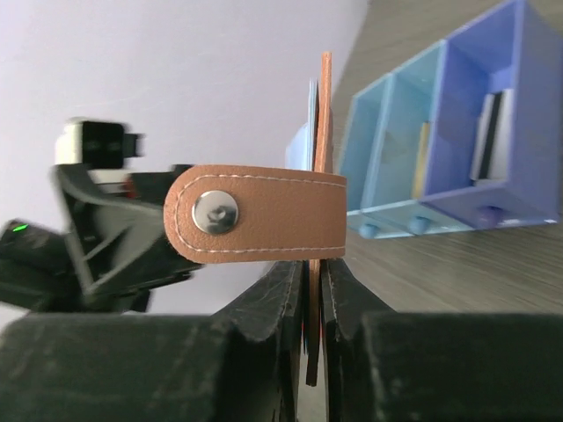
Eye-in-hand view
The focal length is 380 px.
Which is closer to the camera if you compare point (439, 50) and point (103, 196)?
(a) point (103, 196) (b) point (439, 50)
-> (a) point (103, 196)
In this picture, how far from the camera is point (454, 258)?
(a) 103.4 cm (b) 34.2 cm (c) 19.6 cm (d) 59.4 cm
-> (b) 34.2 cm
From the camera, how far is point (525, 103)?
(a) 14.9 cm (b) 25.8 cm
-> (b) 25.8 cm
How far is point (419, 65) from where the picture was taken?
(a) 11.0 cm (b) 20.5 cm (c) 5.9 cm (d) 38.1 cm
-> (d) 38.1 cm
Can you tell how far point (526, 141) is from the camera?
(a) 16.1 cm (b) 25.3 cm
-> (b) 25.3 cm
